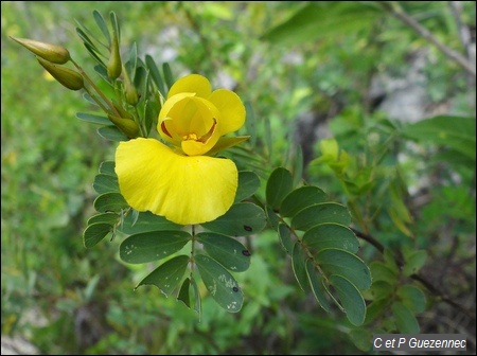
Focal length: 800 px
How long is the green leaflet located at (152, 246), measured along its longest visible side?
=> 16 mm
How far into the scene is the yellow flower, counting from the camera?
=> 156 mm
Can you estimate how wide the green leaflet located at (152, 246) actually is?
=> 6 mm
